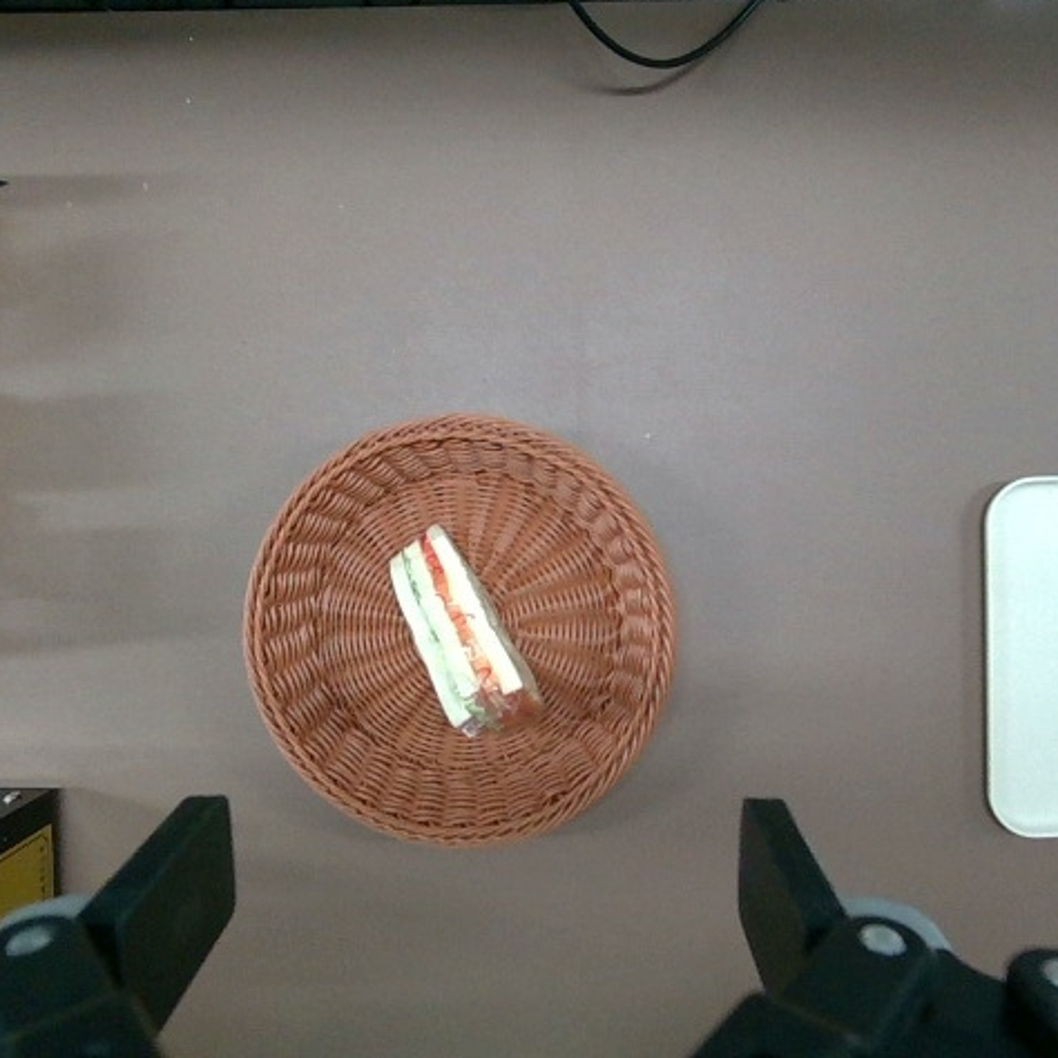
width across the basket ... 28.8 cm
